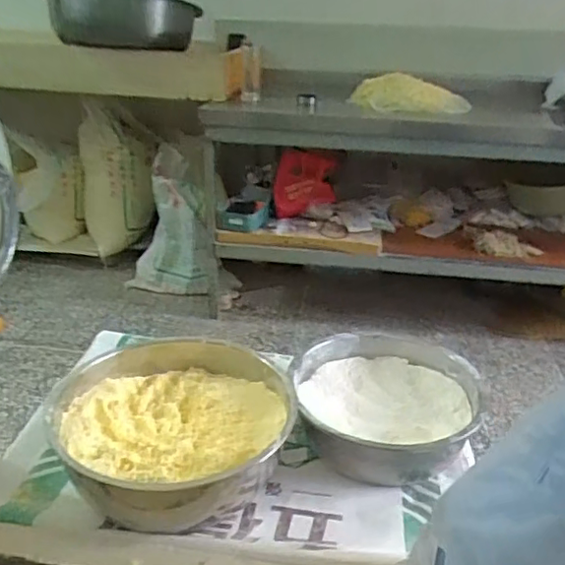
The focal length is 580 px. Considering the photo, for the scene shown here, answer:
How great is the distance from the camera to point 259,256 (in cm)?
206.5

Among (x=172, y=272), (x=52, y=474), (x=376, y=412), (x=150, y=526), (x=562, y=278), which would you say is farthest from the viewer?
(x=172, y=272)

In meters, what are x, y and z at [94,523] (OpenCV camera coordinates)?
(-0.184, 0.236, 0.564)

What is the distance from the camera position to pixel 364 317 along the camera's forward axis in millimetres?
2146

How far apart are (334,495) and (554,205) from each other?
1.783m

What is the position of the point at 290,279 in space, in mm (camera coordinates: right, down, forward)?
(33, -14, 2275)

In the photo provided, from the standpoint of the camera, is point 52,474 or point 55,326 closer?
point 52,474

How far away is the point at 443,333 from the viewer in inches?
82.61

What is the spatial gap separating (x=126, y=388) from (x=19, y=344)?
4.496 ft

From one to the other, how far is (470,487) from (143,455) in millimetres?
335

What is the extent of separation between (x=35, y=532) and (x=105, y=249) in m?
1.963

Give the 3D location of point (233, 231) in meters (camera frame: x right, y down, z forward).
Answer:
(-0.168, -0.174, 1.982)

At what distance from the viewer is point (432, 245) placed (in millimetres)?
2047

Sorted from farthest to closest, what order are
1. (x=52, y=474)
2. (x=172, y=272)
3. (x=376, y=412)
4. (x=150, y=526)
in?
(x=172, y=272) → (x=376, y=412) → (x=52, y=474) → (x=150, y=526)

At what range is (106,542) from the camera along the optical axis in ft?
1.780

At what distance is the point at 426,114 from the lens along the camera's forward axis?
1688mm

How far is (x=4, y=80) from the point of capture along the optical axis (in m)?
1.580

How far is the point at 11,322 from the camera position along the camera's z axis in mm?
1994

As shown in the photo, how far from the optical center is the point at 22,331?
6.442ft

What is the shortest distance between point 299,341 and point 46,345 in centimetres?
85.2

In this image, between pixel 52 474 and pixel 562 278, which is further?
pixel 562 278

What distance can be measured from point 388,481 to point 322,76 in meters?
1.999

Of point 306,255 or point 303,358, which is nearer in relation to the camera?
point 303,358
